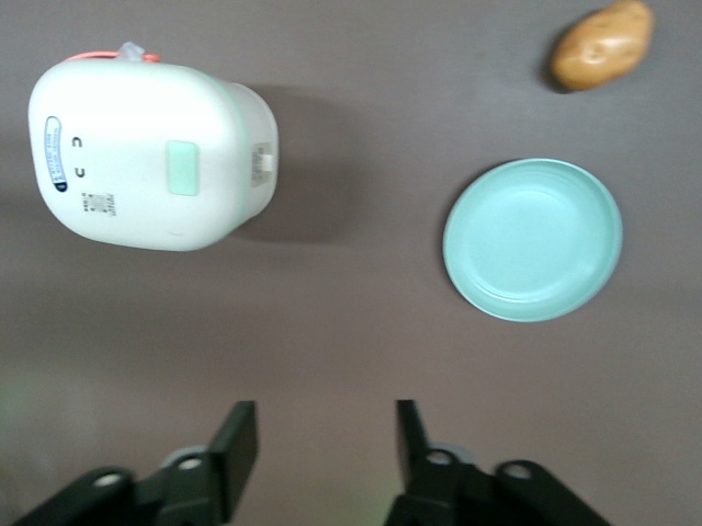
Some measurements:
Query: how long is the green button at x=181, y=153 actually, not in the image
(Unit: m) Number only.
Result: 0.043
Query: the green button at x=181, y=153, width
(Unit: m) Number only.
Result: 0.025
Query: What's the z-distance of the green button at x=181, y=153 from the camera, in m? Number only.
Result: 0.348
